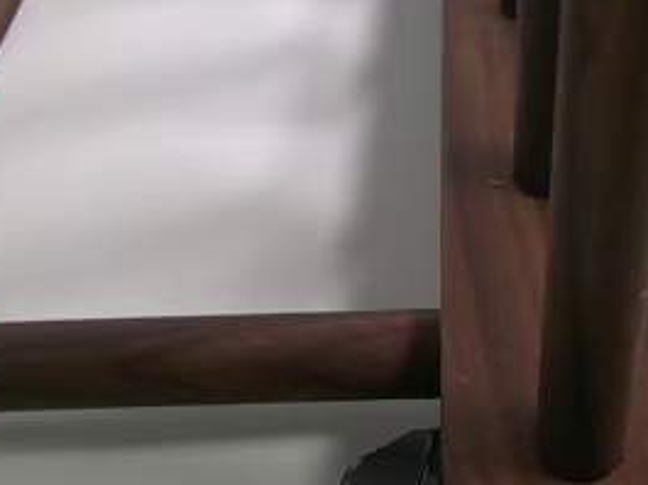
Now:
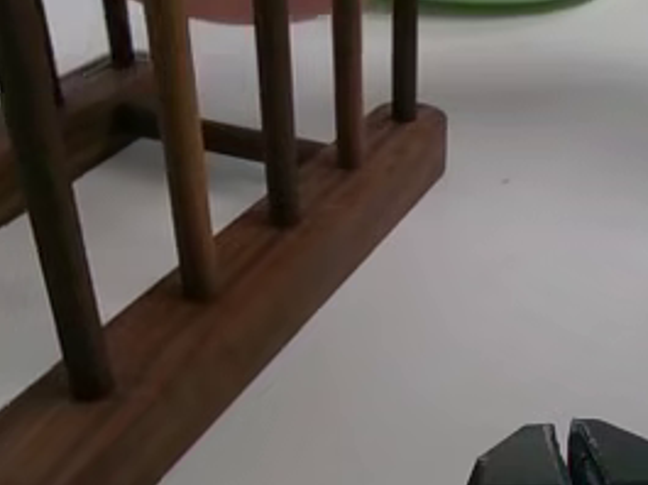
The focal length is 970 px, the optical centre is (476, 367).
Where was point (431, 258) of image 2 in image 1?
out of view
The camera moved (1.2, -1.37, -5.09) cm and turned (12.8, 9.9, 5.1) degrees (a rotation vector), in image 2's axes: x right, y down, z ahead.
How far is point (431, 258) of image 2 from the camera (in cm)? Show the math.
Same point in image 1: out of view, so can't triangulate
Depth by eye: about 27.1 cm
